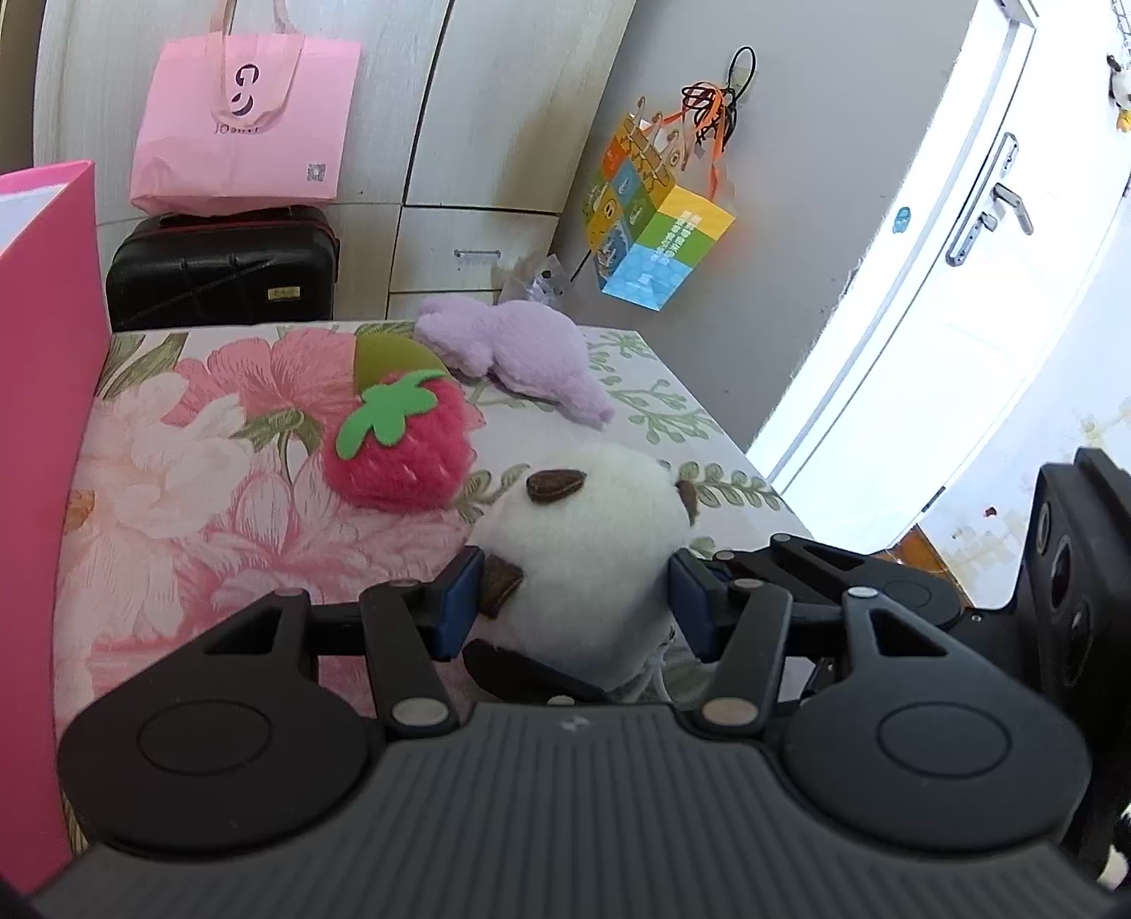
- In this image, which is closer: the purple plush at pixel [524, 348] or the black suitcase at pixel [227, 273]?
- the purple plush
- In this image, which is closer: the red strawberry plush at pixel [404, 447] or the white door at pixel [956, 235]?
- the red strawberry plush
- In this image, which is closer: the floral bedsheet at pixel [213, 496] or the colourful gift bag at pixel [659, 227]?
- the floral bedsheet
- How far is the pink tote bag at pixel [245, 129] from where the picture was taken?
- about 521 mm
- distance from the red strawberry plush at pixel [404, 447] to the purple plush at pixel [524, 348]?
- about 111 mm
